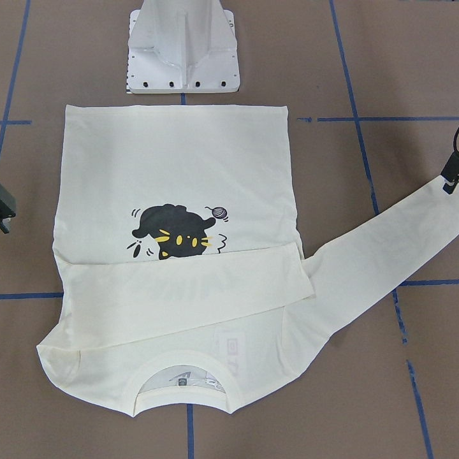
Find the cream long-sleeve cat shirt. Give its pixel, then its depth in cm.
(184, 270), 84.1 cm
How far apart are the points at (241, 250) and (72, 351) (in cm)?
36.2
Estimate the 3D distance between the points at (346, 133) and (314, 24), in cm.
34.2
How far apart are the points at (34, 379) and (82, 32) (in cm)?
82.7
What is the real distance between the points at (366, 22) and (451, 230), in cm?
61.1
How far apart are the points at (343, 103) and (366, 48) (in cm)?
19.9
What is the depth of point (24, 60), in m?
1.058
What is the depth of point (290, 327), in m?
0.810
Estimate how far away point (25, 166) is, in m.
0.928
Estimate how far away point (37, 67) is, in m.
1.042
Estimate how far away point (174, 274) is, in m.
0.839
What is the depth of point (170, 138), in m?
0.973
